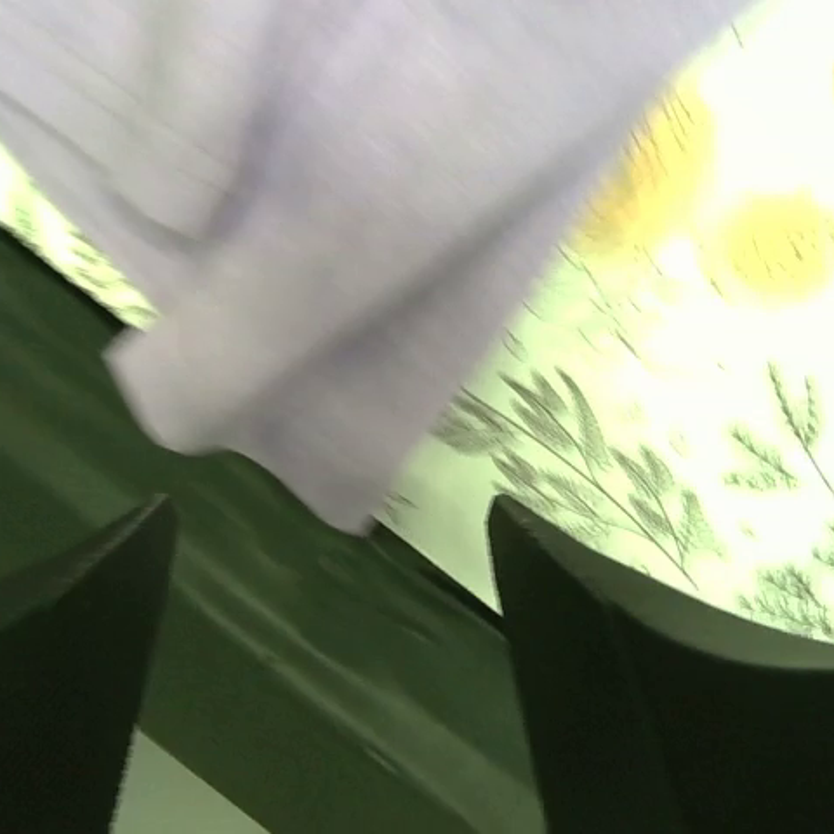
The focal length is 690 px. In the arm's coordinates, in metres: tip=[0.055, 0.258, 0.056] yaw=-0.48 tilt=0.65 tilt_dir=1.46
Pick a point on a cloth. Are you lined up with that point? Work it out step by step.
Cloth: pixel (337, 190)
Where the gripper would land, going straight down: (374, 452)
Offset right in the picture ≈ -0.010 m
Offset up in the picture ≈ 0.069 m
Picture right, in the arm's axes = (cos(yaw), sin(yaw)) = (cos(-0.48), sin(-0.48)) = (0.887, -0.462)
Picture up, in the arm's axes = (-sin(yaw), cos(yaw)) = (0.462, 0.887)
Move = offset right * picture right + offset up * picture up = -0.010 * (0.887, -0.462) + 0.069 * (0.462, 0.887) = (0.023, 0.066) m
New position = tip + move = (0.055, 0.258) + (0.023, 0.066) = (0.078, 0.324) m
Distance to move = sqrt(0.023^2 + 0.066^2) = 0.070 m
Lined up (within 0.02 m)? 0.070 >= 0.02, so no
